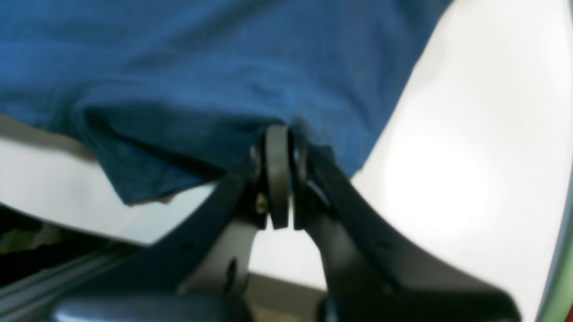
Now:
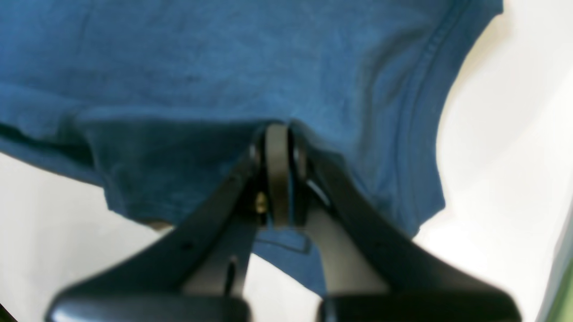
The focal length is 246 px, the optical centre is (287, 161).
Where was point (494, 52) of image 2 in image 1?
out of view
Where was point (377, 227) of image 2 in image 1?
on the gripper
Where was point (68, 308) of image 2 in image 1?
on the gripper
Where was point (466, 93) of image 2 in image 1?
out of view
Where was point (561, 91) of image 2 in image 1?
out of view
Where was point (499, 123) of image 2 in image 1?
out of view
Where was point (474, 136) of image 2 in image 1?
out of view
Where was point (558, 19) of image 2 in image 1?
out of view
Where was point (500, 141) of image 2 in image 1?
out of view
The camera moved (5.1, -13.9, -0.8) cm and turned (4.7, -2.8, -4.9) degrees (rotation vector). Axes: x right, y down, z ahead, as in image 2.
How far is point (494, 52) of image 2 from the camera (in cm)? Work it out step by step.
Match in image 1: out of view, so can't triangulate
Estimated depth: about 17.2 cm
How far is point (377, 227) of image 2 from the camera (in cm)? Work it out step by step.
Match in image 1: it moves with the camera, so can't triangulate
Estimated depth: about 6.4 cm
